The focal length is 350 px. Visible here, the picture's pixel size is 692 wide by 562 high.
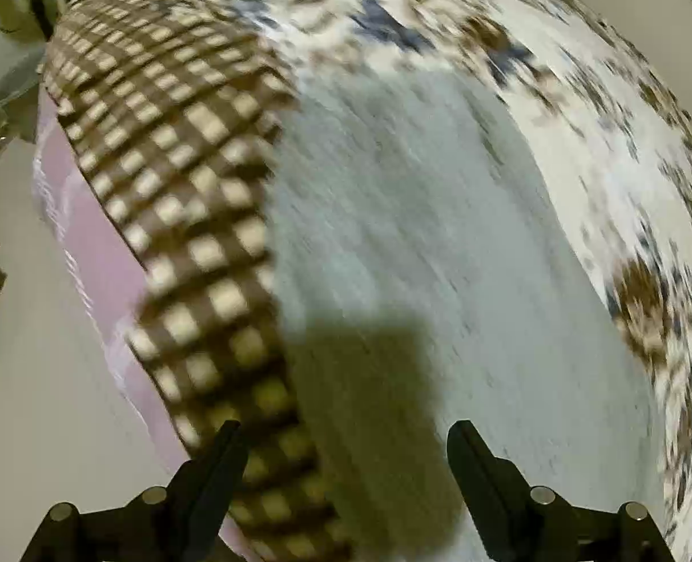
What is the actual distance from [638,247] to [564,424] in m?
0.28

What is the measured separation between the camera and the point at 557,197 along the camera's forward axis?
293mm

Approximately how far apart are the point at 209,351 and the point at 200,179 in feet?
0.38

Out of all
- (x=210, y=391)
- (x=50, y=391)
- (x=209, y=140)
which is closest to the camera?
(x=210, y=391)

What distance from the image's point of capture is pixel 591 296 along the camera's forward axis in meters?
0.23

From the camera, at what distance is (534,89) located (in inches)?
14.05

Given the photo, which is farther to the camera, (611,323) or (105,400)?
(105,400)

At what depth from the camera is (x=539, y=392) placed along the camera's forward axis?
0.646 feet

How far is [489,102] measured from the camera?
10.48 inches

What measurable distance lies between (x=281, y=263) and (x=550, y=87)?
452mm

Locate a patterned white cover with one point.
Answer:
(645, 184)

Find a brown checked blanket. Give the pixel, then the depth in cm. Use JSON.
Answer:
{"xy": [183, 184], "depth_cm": 21.4}

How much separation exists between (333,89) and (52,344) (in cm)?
69.3

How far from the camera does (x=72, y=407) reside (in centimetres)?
49.3

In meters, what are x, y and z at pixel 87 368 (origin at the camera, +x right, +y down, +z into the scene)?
(-0.501, 0.151, 0.522)

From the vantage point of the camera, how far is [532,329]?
8.19 inches

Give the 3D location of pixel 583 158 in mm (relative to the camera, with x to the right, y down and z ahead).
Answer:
(286, -160, 336)

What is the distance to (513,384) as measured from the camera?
0.640 feet

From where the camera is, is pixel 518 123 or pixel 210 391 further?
pixel 518 123
